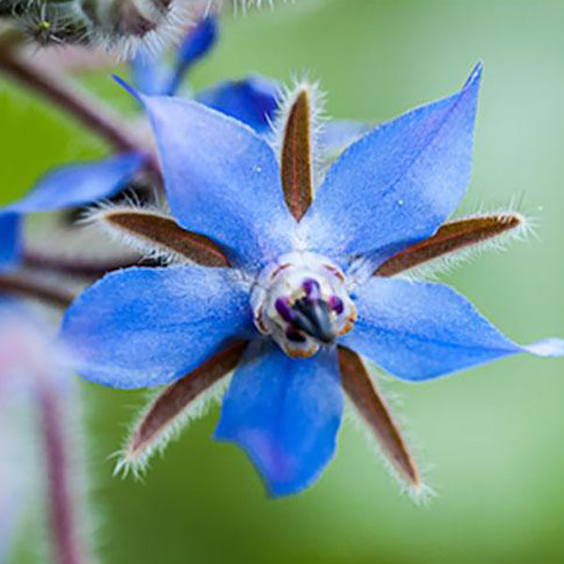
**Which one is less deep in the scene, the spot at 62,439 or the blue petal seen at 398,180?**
The blue petal seen at 398,180

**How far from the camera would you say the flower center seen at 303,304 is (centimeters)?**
11.3 cm

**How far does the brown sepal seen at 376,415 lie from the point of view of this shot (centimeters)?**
11.5 cm

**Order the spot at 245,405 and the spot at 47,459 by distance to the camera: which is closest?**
The spot at 245,405

